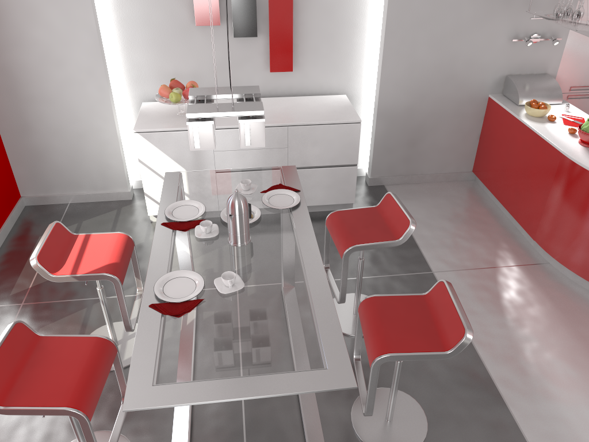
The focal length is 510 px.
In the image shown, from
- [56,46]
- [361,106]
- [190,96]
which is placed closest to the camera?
[190,96]

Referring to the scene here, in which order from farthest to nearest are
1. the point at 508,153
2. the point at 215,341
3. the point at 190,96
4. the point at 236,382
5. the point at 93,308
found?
the point at 508,153
the point at 93,308
the point at 190,96
the point at 215,341
the point at 236,382

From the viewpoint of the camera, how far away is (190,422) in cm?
274

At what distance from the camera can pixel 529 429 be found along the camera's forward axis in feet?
9.10

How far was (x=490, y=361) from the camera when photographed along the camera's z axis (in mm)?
3169

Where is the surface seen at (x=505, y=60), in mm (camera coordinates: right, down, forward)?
(1865, -1418, 4501)

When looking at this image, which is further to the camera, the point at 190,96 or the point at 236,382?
the point at 190,96

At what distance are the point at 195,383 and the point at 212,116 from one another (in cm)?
99

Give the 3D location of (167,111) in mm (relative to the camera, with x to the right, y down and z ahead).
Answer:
(-1057, -908, 4250)

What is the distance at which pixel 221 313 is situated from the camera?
2.08 m

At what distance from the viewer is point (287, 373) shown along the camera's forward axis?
5.99ft

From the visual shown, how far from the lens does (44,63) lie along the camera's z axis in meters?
4.03

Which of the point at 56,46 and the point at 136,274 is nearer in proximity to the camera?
the point at 136,274

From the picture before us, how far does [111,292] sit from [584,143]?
3612mm

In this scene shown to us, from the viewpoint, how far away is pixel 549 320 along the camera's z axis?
11.4ft

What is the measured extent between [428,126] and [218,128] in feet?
6.56

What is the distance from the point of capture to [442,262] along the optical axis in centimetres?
400

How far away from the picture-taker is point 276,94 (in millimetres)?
4623

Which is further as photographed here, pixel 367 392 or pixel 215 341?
pixel 367 392

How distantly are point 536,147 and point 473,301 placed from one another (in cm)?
135

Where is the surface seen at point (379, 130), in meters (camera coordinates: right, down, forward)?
(0.79, -0.83, 4.72)

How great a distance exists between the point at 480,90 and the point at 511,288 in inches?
74.8

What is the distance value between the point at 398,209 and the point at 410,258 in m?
1.08
